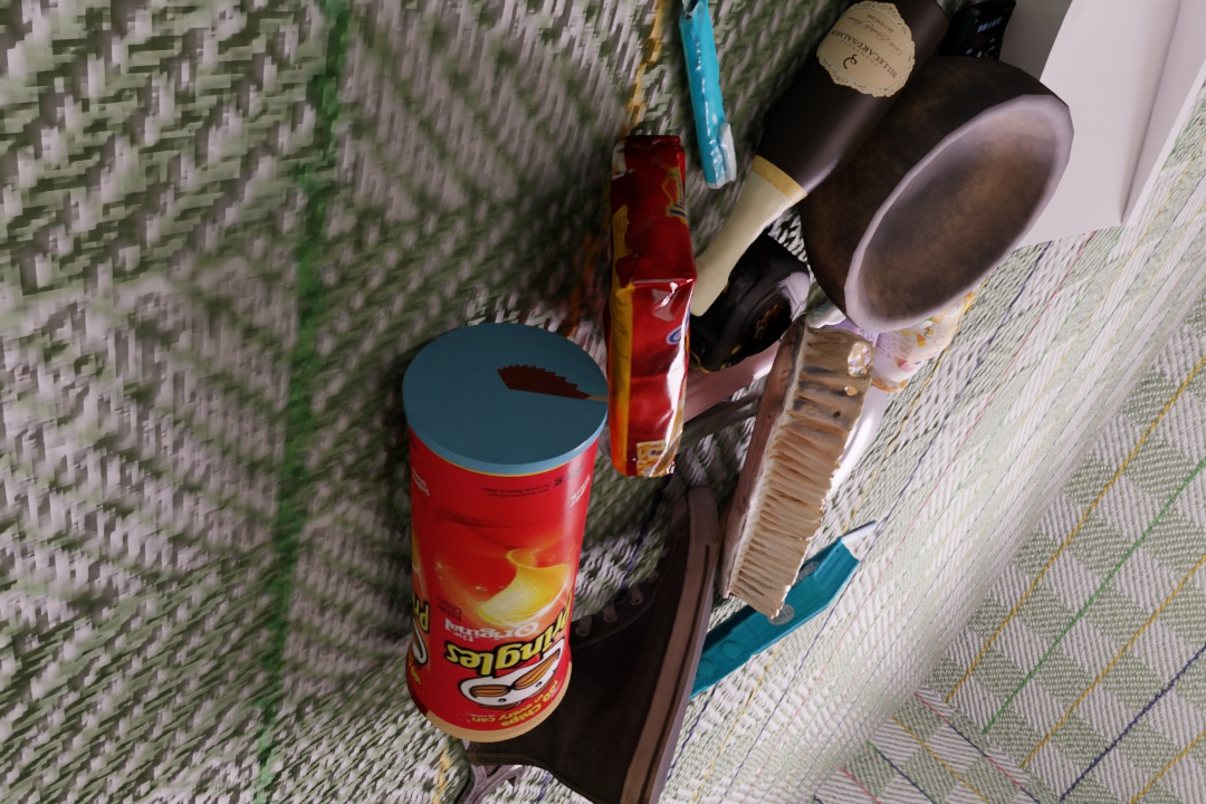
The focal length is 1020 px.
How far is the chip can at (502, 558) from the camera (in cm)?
48.0
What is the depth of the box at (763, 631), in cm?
90.2
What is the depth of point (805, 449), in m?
0.615
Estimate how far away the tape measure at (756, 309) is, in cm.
56.3
